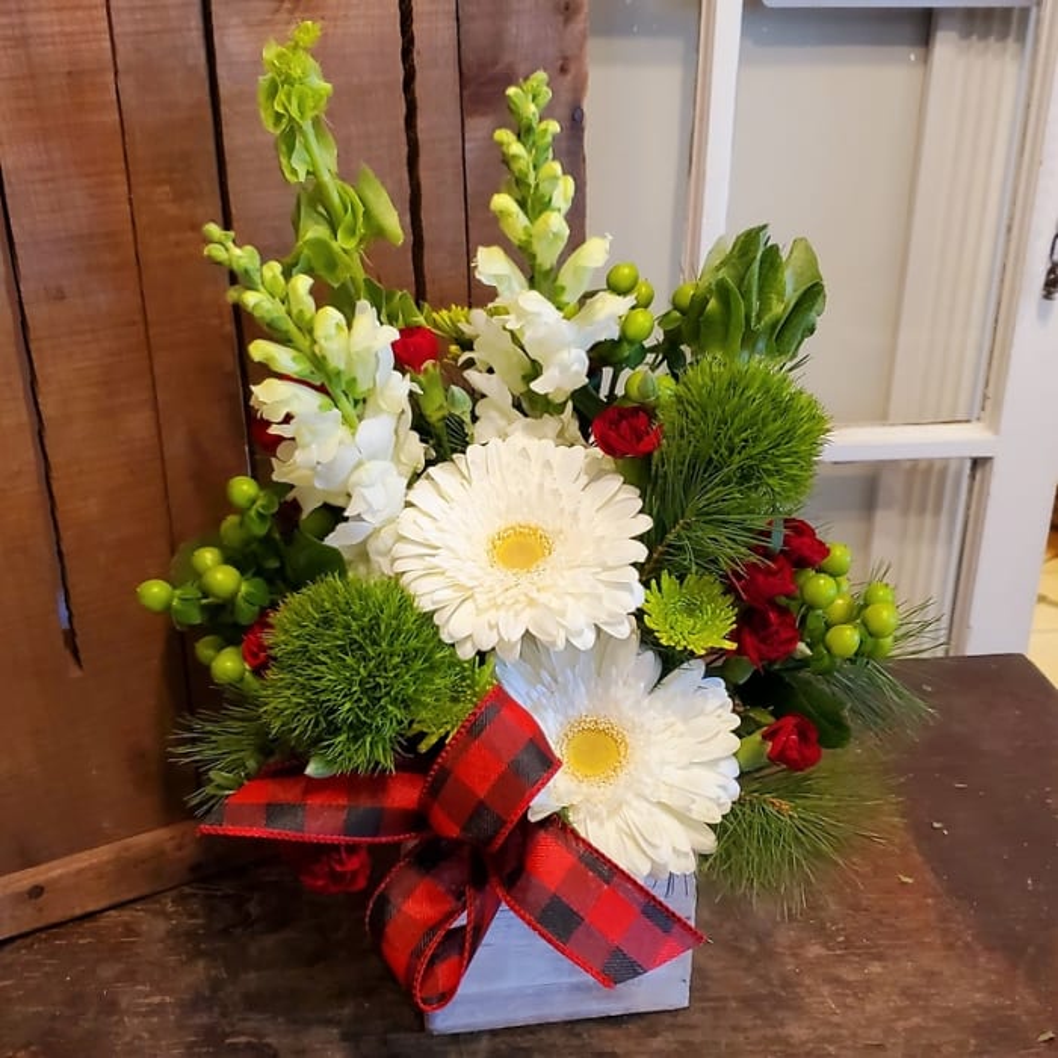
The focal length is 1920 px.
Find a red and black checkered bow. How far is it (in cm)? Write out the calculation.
Position in the image: (470, 856)
Edges: (248, 783), (702, 937)
Apparent span = √((702 - 248)² + (937 - 783)²) = 479 px
True span ≈ 19.9 cm
Distance from the camera = focal length · true span / apparent span = 1920 · 19.9 / 479 = 79.8 cm
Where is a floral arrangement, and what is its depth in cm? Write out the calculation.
Position in the image: (525, 559)
Edges: (283, 46), (699, 937)
Apparent span = √((699 - 283)² + (937 - 46)²) = 983 px
True span ≈ 41.0 cm
Distance from the camera = focal length · true span / apparent span = 1920 · 41.0 / 983 = 80.1 cm
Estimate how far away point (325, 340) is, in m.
0.76
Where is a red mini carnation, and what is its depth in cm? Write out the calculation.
Position in the image: (333, 868)
Edges: (295, 868), (369, 869)
Apparent span = √((369 - 295)² + (869 - 868)²) = 74 px
True span ≈ 3.2 cm
Distance from the camera = focal length · true span / apparent span = 1920 · 3.2 / 74 = 83.0 cm
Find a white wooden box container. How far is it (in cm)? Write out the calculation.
Position in the image: (556, 981)
Edges: (426, 1014), (689, 954)
Apparent span = √((689 - 426)² + (1014 - 954)²) = 270 px
True span ≈ 12.0 cm
Distance from the camera = focal length · true span / apparent span = 1920 · 12.0 / 270 = 85.3 cm
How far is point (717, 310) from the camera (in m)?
0.82
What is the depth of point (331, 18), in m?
0.86
